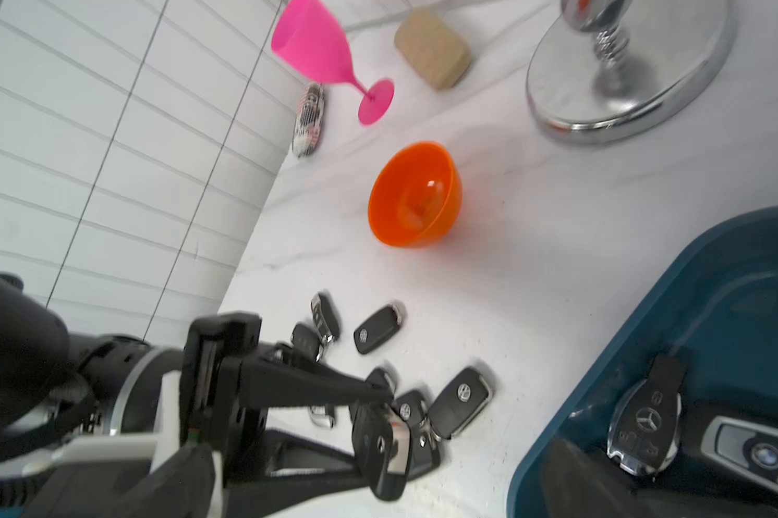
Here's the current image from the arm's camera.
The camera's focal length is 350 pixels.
Which of these two is closer to the gripper's fingertips: the orange bowl at (x=416, y=196) or the dark teal storage box at (x=753, y=256)?
[1] the dark teal storage box [2] the orange bowl
Answer: 1
Imagine someone sliding the dark teal storage box at (x=753, y=256) over to the black flip car key. Right or left, in the image?
[1] left [2] right
Answer: 1
Depth relative to the camera, the black flip car key vs the orange bowl at (x=416, y=196): closer or farther?
[1] closer [2] farther
Answer: 1
Starting at the black flip car key in the picture, would you move down or up to reach the dark teal storage box at (x=753, y=256)?
[1] down [2] up
Answer: 2
